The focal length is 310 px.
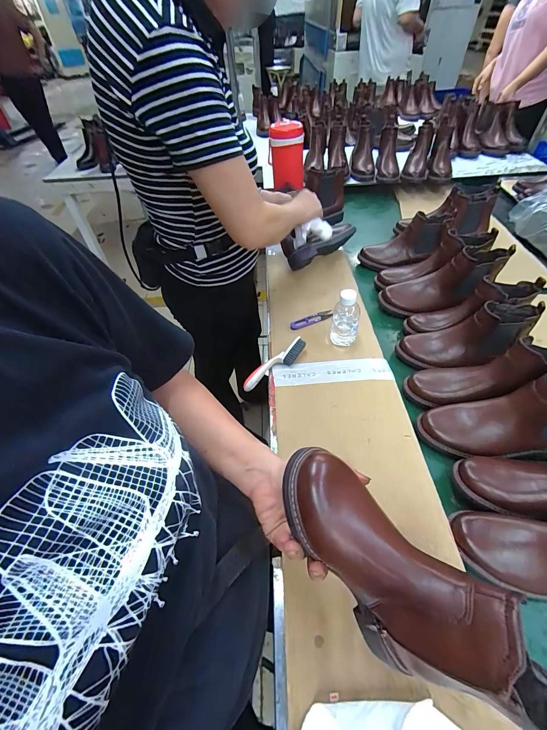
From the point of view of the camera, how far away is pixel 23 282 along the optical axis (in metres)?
0.19

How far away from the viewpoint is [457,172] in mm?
1326

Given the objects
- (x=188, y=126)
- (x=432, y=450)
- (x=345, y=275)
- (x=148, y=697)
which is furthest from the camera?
(x=345, y=275)

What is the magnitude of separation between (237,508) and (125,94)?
0.60m

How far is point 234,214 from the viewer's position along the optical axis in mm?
553

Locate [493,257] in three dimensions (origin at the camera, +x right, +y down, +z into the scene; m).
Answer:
(0.496, -0.242, 0.694)

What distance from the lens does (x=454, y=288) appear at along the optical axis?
732 millimetres

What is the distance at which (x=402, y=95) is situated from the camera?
2.06 m

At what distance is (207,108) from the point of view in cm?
44.0

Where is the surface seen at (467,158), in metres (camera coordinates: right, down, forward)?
(0.848, -0.903, 1.348)

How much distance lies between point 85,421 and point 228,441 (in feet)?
0.66

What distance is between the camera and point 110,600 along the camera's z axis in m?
0.19

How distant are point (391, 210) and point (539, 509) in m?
1.10

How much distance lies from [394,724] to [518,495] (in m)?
0.33

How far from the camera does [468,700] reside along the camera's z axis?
34.6 cm

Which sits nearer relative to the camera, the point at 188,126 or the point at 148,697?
the point at 148,697

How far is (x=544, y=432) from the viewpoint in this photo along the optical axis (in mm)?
491

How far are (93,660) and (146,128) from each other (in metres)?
0.60

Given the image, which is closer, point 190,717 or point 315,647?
point 190,717

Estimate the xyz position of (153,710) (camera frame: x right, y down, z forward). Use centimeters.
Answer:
(-9.3, 26.6, 23.7)

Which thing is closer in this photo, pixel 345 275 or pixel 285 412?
pixel 285 412

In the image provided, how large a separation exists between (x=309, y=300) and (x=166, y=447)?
0.65 m

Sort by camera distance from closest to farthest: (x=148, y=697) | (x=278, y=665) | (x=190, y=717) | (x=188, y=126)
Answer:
(x=148, y=697)
(x=190, y=717)
(x=278, y=665)
(x=188, y=126)
